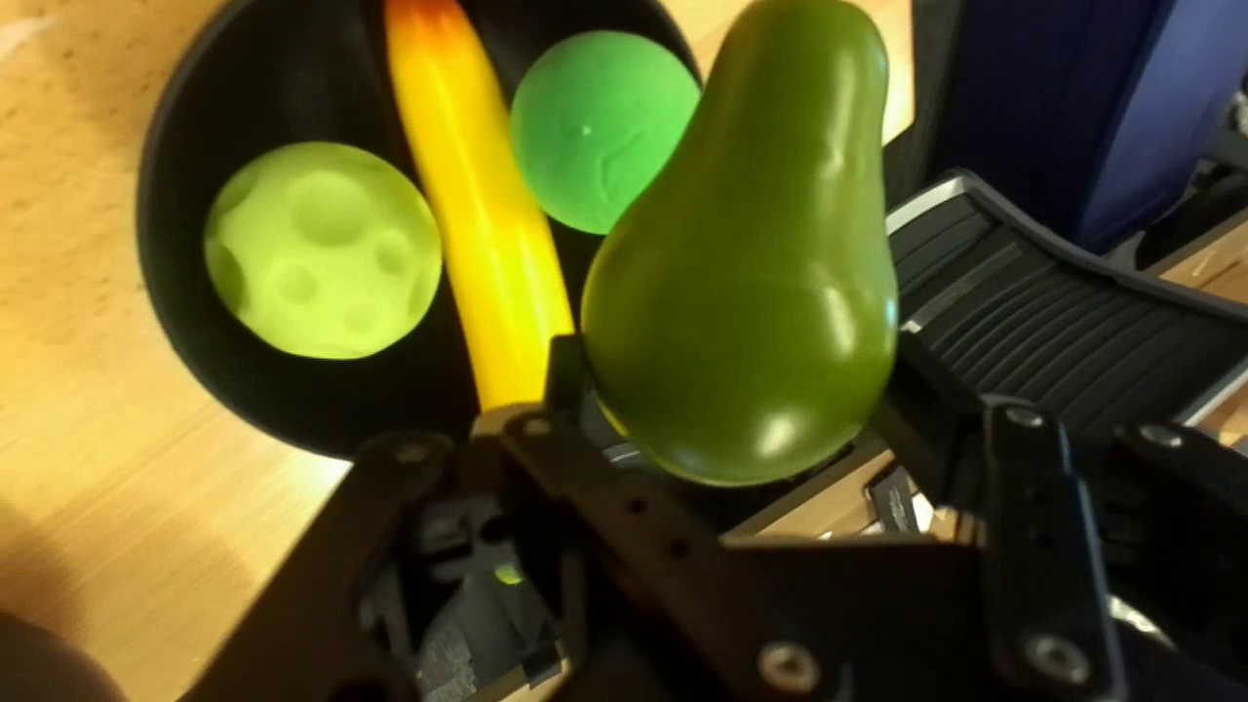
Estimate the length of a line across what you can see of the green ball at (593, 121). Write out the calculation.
Actual size ≈ 5.9 cm
Edges: (533, 196), (656, 43)
Size in pixels = √((656 - 533)² + (196 - 43)²) = 196 px
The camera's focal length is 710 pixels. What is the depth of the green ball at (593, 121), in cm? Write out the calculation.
Distance = focal length · actual size / size in pixels = 710 · 5.9 / 196 = 21.4 cm
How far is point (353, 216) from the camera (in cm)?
19.4
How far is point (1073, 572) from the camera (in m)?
0.081
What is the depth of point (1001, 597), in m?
0.078
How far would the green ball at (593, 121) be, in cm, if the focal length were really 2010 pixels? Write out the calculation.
Distance = focal length · actual size / size in pixels = 2010 · 5.9 / 196 = 60.5 cm
